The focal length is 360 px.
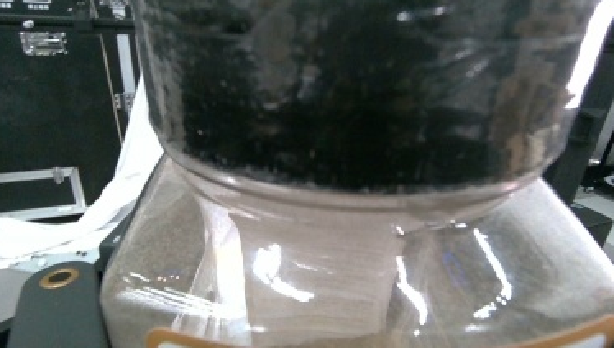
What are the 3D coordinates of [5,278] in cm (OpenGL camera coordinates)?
(-131.9, -45.7, -148.5)

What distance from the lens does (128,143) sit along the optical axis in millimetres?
1652

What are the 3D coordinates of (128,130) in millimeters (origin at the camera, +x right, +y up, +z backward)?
(-842, 205, -1643)

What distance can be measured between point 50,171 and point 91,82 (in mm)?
478

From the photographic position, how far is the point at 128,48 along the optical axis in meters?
1.55

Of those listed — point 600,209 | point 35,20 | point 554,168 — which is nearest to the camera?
point 35,20

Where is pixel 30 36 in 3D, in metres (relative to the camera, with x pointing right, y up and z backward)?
(-1.141, 0.566, -1.410)

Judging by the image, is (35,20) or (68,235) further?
(68,235)

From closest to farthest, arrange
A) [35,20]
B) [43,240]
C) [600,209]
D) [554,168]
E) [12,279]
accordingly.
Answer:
1. [35,20]
2. [12,279]
3. [43,240]
4. [554,168]
5. [600,209]

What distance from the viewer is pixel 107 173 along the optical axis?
5.657 ft

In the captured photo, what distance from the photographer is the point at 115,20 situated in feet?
3.14

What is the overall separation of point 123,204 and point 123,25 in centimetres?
98.6

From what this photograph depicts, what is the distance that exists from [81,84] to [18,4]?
0.35m

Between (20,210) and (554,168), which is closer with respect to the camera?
(20,210)

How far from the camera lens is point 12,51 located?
1410 millimetres

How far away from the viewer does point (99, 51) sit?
4.976ft

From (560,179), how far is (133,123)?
2318 millimetres

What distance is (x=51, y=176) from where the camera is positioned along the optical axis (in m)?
1.64

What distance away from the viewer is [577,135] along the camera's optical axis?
2.02 meters

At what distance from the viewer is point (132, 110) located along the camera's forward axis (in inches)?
63.83

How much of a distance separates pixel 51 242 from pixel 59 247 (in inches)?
1.90

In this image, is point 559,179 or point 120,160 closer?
point 120,160

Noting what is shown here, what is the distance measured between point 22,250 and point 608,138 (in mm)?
3637
